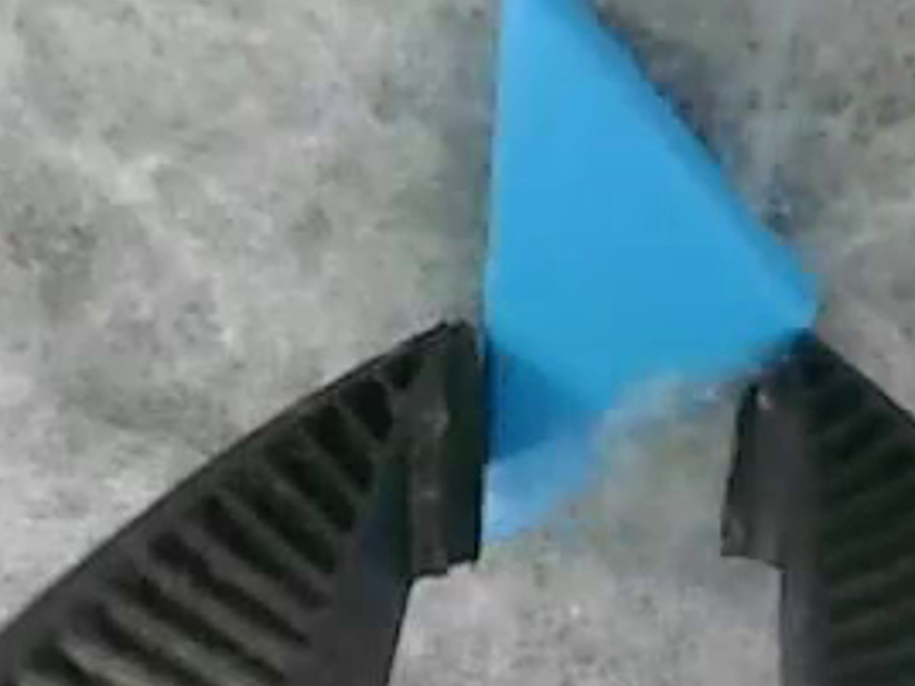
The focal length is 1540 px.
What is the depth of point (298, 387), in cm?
12.6
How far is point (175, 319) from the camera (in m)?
0.124
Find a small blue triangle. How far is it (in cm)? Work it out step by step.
Position in the image: (609, 223)
Edge pixels: (486, 247), (790, 247)
Span in the image = 790 − 486 = 304 px
Physical span ≈ 2.3 cm
Distance from the camera = focal length × physical span ÷ span in the image = 1540 × 2.3 ÷ 304 = 11.7 cm
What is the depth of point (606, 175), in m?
0.110
